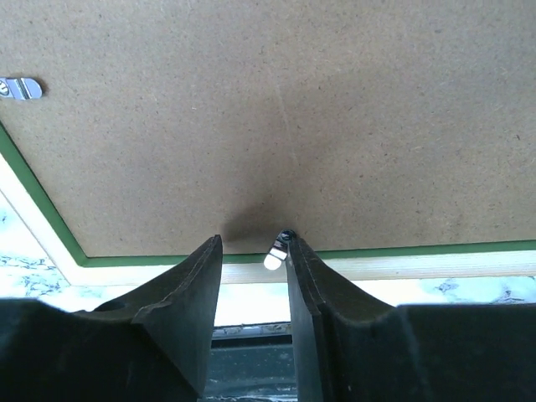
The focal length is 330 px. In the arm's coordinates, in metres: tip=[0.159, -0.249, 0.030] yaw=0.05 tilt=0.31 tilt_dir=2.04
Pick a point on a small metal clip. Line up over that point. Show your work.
Small metal clip: pixel (21, 88)
Where the gripper would land: (261, 225)
Gap right in the image ≈ -0.095 m
Gap up in the image ≈ 0.065 m
Image right, in the arm's axes = (cos(yaw), sin(yaw)) = (cos(0.05), sin(0.05)) = (0.999, 0.050)
Image up, in the arm's axes = (-sin(yaw), cos(yaw)) = (-0.050, 0.999)
Move = gap right * image right + gap up * image up = -0.095 * (0.999, 0.050) + 0.065 * (-0.050, 0.999) = (-0.098, 0.060) m
New position = tip + move = (0.159, -0.249) + (-0.098, 0.060) = (0.061, -0.189) m
Length of the move = sqrt((-0.098)^2 + 0.060^2) = 0.115 m
Lined up before the move (within 0.02 m)? 0.115 >= 0.02, so no
